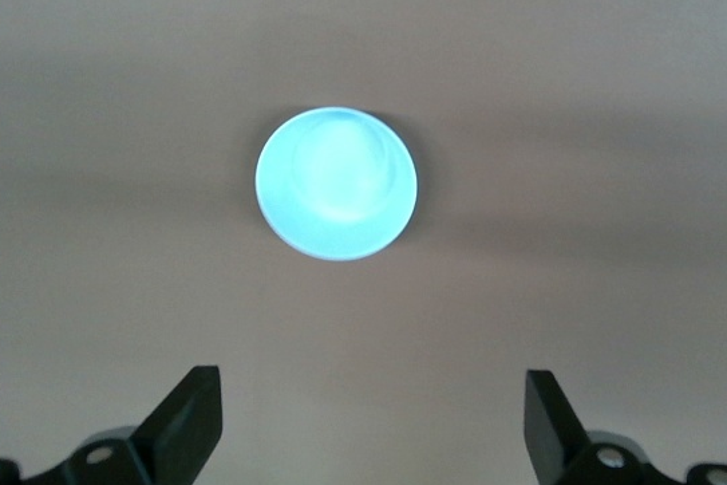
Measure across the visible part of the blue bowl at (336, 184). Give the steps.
True size ≈ 12.2 cm
Opposite edges: (255, 184), (417, 184)
Size in pixels = 417 − 255 = 162 px
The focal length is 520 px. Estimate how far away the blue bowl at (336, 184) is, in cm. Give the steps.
Distance = focal length × true size ÷ size in pixels = 520 × 12.2 ÷ 162 = 39.2 cm
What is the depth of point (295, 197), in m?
0.425
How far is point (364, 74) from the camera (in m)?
0.400
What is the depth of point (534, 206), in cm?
43.9
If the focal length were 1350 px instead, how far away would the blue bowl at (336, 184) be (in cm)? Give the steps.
Distance = focal length × true size ÷ size in pixels = 1350 × 12.2 ÷ 162 = 101.7 cm
